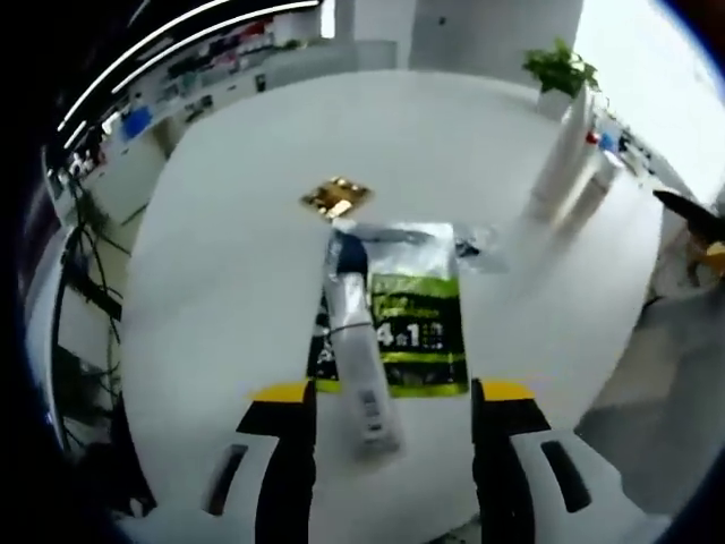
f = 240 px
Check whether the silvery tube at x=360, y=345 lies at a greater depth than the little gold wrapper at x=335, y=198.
nope
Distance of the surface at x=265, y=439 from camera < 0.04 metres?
nope
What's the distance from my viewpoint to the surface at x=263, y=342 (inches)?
6.7 inches
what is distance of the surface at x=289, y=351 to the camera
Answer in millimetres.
168 millimetres
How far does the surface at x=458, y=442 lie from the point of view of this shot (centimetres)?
13.6 centimetres
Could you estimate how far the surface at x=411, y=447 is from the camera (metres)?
0.135 metres
